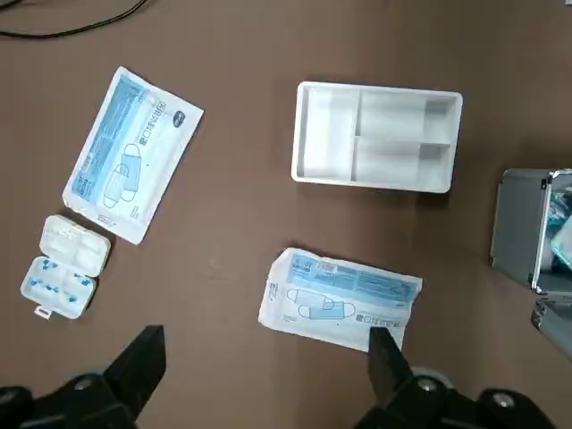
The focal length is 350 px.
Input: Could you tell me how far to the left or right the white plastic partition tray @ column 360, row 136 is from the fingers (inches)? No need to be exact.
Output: right by 4 inches
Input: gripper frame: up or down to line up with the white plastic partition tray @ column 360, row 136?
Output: up
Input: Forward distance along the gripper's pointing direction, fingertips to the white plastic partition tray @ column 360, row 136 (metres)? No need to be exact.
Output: 0.40 metres
